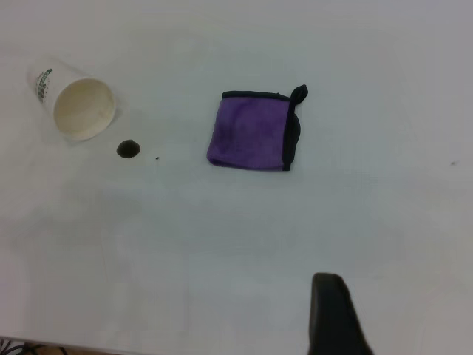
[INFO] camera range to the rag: 59.5 cm
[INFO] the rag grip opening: 11.5 cm
